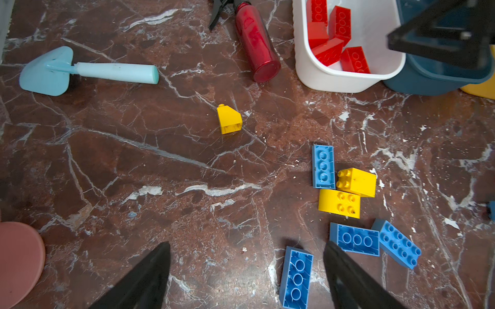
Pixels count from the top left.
1. To stop the lone blue lego at x=296, y=275 from being pushed sideways into the pale blue toy shovel at x=80, y=71, which side of the lone blue lego at x=296, y=275 should a stopper go on, left or right, as the camera sees it? Answer in JSON.
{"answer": "left"}
2. Which way, right or left in the camera view, would the lone blue lego at x=296, y=275 need to slide to close the horizontal gap with the pale blue toy shovel at x=80, y=71? Answer in JSON.
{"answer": "left"}
3. If the picture were mirrored top-to-bottom, would the pale blue toy shovel at x=80, y=71 then sit nearer the bottom edge than the lone blue lego at x=296, y=275? Answer in JSON.
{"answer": "yes"}
